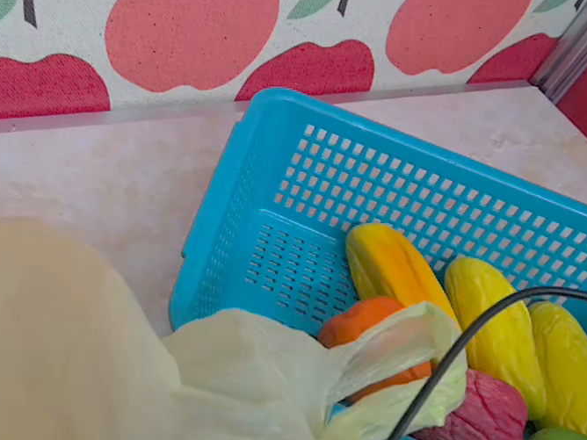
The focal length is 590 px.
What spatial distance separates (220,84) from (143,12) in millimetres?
137

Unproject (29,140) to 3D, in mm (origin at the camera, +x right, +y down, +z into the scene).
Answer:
(-251, -73, 522)

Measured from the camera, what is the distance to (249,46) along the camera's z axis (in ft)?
2.14

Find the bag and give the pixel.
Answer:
(59,385)

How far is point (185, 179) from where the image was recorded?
0.56 metres

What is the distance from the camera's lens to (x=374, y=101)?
0.75 metres

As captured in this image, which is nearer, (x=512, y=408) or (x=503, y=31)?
(x=512, y=408)

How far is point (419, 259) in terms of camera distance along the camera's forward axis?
0.54 metres

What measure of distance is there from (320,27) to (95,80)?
0.26 metres

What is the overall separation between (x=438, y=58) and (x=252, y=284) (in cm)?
43.3

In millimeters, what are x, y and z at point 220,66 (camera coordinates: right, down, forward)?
(-84, -158, 652)

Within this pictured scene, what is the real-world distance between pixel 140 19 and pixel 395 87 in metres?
0.37

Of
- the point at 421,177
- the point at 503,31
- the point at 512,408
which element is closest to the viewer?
the point at 512,408

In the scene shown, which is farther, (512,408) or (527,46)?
(527,46)

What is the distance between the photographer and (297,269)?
0.55 metres

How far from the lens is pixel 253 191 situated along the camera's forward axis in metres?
0.55

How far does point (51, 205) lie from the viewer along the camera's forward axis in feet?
1.59

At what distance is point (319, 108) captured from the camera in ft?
1.73
